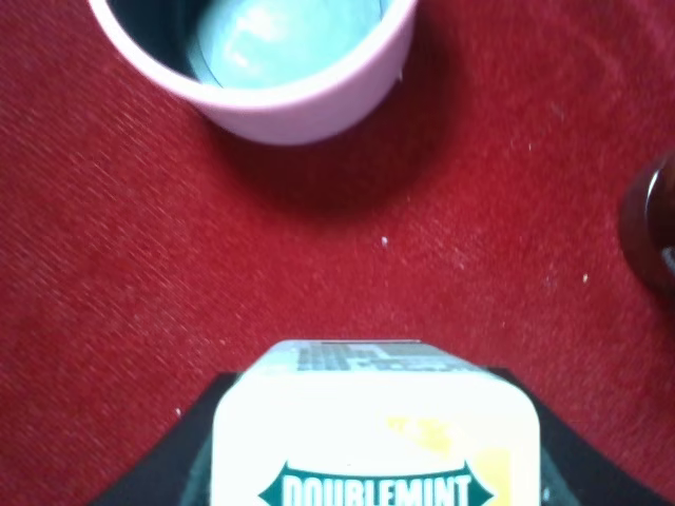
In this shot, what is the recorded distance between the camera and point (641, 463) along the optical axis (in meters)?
0.085

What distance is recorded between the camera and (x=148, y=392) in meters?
0.210

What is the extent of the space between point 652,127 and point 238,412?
0.173 metres

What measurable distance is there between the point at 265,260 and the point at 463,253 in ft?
0.209

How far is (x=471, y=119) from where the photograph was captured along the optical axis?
0.669ft

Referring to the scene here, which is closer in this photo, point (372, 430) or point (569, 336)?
point (372, 430)

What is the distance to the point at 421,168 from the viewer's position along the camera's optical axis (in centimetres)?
20.5

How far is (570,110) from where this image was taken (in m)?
0.202

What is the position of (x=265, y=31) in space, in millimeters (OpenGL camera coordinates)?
(-24, 72, -209)

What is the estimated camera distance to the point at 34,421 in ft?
0.700

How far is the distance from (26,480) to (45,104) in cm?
12.4

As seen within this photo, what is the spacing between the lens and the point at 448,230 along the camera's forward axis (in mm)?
204

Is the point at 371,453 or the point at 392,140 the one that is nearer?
the point at 371,453

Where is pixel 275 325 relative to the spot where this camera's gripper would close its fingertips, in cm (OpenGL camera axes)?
(-2.3, 0.7, -8.8)

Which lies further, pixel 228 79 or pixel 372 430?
pixel 228 79

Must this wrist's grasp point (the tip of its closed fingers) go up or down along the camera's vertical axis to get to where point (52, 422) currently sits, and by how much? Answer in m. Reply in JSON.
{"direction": "down", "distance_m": 0.025}

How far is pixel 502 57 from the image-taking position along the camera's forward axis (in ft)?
0.668

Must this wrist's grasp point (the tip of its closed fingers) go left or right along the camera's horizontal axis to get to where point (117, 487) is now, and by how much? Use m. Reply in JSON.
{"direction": "left", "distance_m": 0.031}

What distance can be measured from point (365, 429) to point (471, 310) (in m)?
0.130

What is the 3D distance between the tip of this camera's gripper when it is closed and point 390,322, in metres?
0.086

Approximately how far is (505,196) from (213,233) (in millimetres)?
94

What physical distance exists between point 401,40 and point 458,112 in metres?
0.041

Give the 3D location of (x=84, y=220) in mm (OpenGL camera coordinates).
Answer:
(-84, 11, -213)

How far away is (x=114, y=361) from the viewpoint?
212mm

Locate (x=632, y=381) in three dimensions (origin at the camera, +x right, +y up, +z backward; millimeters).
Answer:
(90, -39, -199)
